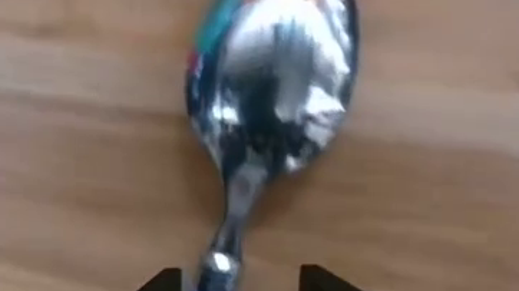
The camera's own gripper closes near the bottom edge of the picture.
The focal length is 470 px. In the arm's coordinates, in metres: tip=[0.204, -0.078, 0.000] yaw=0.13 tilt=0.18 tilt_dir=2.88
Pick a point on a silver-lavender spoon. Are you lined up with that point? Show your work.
Silver-lavender spoon: at (268, 55)
Spot straight below the gripper: (246, 273)
Gap right in the image: about 0.004 m
Gap up in the image: about 0.052 m
Image right, in the arm's axes = (cos(yaw), sin(yaw)) = (cos(0.13), sin(0.13)) = (0.992, 0.130)
Image up, in the arm's axes = (-sin(yaw), cos(yaw)) = (-0.130, 0.992)
Move = gap right * image right + gap up * image up = 0.004 * (0.992, 0.130) + 0.052 * (-0.130, 0.992) = (-0.003, 0.052) m
Target = tip + move = (0.204, -0.078) + (-0.003, 0.052) = (0.201, -0.026) m
Length of the move = sqrt((-0.003)^2 + 0.052^2) = 0.052 m
Lined up (within 0.02 m)? 0.052 >= 0.02, so no
